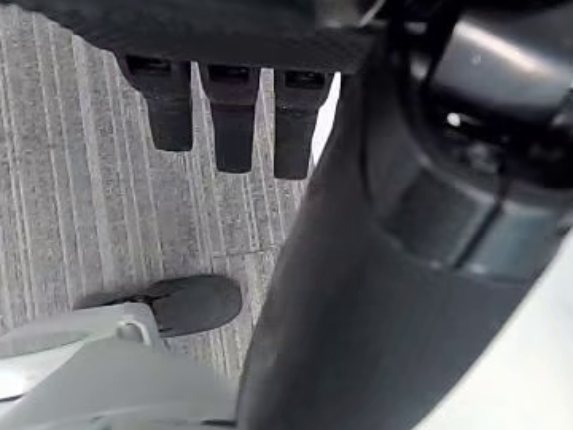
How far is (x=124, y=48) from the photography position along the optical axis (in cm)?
8.4

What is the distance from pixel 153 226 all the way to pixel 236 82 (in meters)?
0.56

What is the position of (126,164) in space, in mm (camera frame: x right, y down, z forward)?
(-210, -67, 642)

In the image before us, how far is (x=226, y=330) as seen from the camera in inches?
25.07

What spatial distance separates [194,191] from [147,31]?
1.929 feet

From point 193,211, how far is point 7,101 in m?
0.27

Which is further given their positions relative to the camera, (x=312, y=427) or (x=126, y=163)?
(x=126, y=163)

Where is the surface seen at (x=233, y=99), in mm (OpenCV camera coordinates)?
(-14, -31, 128)

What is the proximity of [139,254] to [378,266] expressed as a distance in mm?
616

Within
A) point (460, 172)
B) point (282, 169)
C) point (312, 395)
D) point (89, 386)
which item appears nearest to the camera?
point (460, 172)

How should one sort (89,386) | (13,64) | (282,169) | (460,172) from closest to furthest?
(460,172) → (282,169) → (89,386) → (13,64)

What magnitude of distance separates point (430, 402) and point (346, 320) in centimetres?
2.5

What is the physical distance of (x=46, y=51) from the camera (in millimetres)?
627

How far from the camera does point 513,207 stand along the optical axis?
51 mm

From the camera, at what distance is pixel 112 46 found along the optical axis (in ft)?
0.27

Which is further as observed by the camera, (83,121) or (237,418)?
(83,121)

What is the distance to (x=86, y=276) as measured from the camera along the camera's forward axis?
0.63 metres

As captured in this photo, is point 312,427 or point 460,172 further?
point 312,427

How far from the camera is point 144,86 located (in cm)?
12.5

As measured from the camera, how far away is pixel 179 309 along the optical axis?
23.75 inches

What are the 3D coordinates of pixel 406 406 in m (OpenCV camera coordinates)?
(0.020, 0.031, 0.080)

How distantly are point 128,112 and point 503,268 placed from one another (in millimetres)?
648

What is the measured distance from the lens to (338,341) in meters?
0.07
